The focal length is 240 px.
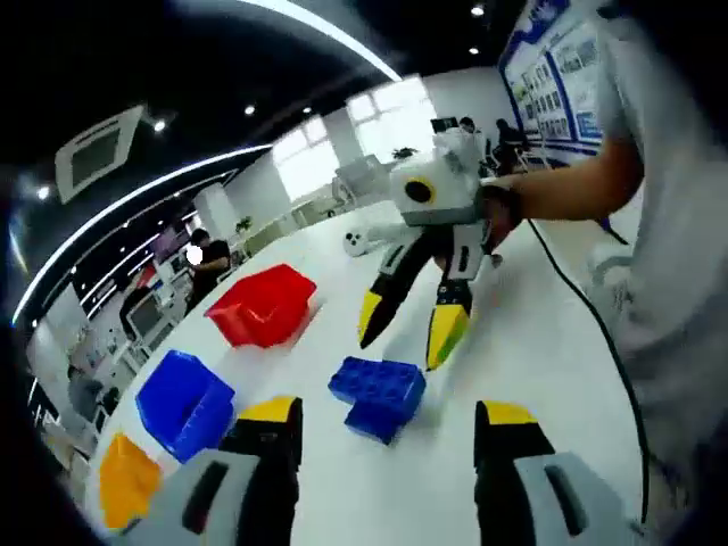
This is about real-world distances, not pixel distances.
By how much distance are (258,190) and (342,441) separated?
632.4 centimetres

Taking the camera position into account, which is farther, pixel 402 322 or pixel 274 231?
pixel 274 231

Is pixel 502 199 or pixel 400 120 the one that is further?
pixel 400 120

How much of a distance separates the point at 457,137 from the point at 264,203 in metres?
6.196

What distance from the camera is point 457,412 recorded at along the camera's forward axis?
15.1 cm

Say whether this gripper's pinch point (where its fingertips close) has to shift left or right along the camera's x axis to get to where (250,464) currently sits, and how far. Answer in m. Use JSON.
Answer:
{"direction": "left", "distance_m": 0.037}

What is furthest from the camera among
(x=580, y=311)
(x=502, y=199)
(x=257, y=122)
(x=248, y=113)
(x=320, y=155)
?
(x=320, y=155)

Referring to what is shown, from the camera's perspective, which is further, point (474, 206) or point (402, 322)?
point (402, 322)

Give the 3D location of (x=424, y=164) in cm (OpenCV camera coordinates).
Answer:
(3.4, -10.2, 16.9)

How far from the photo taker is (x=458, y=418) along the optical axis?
0.147 m

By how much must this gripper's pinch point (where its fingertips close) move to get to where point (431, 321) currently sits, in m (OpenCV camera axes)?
(0.039, -0.030, 0.047)

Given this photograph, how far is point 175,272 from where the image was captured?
92.36 inches

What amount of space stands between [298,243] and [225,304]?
0.550m

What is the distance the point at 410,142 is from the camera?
4126mm

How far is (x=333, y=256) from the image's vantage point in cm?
55.4

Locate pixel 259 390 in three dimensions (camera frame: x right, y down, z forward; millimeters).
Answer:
(-146, 117, 245)

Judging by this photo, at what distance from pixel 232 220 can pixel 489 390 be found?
6.515m

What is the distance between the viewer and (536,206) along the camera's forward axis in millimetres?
236

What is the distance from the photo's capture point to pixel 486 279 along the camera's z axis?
0.269 metres

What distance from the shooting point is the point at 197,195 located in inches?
168.29

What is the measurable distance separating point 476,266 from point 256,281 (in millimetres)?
366

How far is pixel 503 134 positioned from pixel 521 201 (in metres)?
4.606

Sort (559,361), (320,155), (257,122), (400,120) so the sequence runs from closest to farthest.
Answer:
1. (559,361)
2. (257,122)
3. (400,120)
4. (320,155)

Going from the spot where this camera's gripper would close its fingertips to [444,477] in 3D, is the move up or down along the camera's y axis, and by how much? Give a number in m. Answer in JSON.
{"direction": "down", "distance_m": 0.064}

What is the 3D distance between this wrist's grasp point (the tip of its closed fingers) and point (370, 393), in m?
0.028

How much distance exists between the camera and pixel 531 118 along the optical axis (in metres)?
2.344

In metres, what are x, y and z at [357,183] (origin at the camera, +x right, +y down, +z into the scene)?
(-0.180, -0.837, 1.692)
